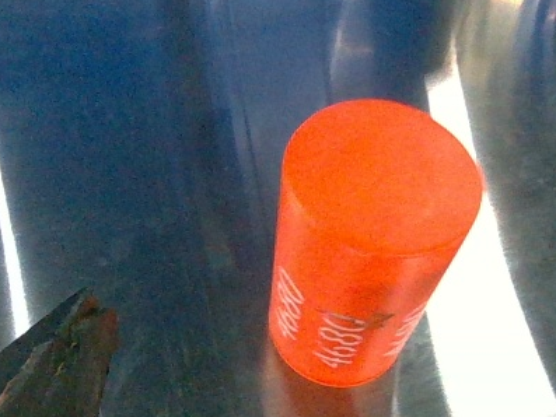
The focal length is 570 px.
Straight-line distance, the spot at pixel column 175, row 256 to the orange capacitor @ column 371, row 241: 4.4 inches.
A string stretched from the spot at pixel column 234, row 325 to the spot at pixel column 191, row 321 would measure 0.6 inches.
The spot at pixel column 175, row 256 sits 8.5 inches from the camera.
